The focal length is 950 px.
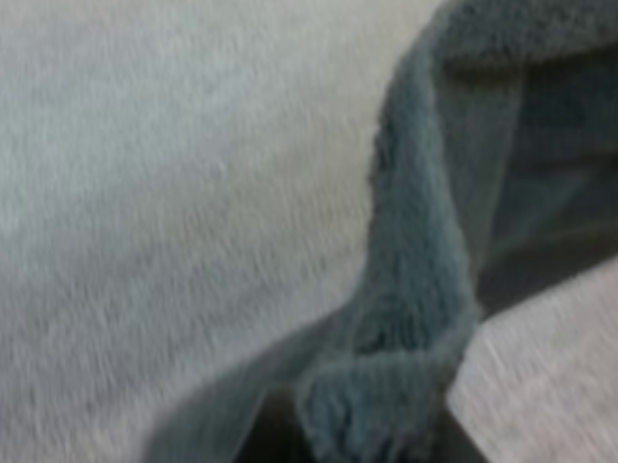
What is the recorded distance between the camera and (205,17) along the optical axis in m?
0.40

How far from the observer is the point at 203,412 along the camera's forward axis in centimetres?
33.6

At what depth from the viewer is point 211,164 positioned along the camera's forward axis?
37.4cm

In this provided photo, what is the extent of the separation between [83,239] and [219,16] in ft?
0.38

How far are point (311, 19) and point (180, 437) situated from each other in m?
0.19

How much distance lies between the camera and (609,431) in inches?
14.67

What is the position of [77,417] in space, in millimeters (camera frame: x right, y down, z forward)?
(-79, 63, 325)

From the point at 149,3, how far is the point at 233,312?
0.450ft

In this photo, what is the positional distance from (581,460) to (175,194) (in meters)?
0.18

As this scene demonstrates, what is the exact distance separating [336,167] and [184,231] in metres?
0.07

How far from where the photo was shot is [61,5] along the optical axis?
1.259ft

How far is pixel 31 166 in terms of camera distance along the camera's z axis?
0.35m

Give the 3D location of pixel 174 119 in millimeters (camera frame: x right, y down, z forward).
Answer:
(-54, -45, 377)

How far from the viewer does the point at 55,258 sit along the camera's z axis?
344mm

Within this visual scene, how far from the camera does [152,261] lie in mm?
353

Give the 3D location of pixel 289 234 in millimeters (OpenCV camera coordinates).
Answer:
(-8, 1, 371)

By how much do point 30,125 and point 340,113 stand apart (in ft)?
0.41

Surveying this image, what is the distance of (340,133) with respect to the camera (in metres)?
0.40
